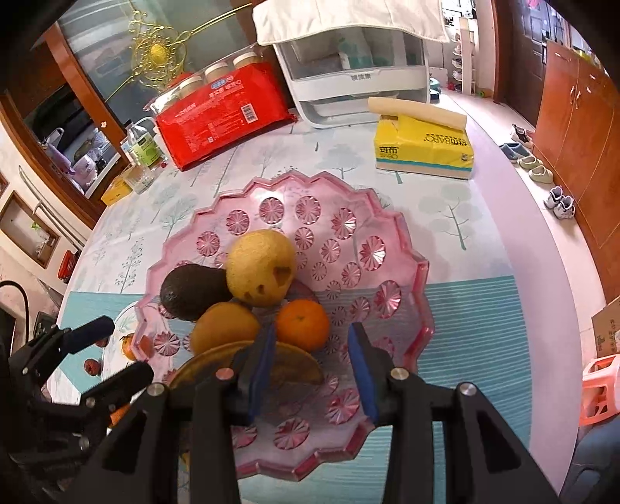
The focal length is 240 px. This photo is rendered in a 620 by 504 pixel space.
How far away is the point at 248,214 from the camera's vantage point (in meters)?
0.257

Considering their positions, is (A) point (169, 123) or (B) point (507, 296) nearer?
(B) point (507, 296)

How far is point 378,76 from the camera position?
0.909 feet

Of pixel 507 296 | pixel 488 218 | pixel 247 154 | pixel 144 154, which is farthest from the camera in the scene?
pixel 144 154

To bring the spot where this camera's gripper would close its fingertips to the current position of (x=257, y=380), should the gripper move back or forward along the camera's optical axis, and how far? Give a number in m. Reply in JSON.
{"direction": "back", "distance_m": 0.052}

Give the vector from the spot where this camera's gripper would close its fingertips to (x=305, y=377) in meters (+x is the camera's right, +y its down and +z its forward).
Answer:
(-0.005, 0.044, 0.030)

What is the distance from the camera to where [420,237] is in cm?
23.6

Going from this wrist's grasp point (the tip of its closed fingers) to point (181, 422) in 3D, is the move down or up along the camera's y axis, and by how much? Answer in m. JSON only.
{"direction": "down", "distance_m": 0.020}

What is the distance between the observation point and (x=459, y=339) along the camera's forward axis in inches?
6.86

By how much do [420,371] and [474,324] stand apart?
0.221 ft

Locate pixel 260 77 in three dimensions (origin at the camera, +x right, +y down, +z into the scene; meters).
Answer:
(-0.103, -0.390, 0.367)

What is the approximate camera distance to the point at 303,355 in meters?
0.164

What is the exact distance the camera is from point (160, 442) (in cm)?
4.2

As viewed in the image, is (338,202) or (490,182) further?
(490,182)

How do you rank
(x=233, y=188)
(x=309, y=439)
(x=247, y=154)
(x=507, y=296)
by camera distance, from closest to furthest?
(x=309, y=439) < (x=507, y=296) < (x=233, y=188) < (x=247, y=154)

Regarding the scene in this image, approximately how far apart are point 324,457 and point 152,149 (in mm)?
811

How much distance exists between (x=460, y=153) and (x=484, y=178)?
2.61 inches

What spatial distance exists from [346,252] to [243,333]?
0.378ft

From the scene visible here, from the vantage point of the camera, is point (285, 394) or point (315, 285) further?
point (315, 285)

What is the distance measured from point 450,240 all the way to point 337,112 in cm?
31.4

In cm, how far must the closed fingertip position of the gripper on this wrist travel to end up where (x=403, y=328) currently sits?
6.2

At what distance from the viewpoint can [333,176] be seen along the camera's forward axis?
214mm

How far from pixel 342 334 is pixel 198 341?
11.9cm

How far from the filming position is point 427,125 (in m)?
0.243

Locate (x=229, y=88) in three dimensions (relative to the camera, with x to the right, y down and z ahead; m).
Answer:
(-0.167, -0.369, 0.366)

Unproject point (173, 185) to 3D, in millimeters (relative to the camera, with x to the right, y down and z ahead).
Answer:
(-323, -193, 468)

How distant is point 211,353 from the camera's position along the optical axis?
13.9cm
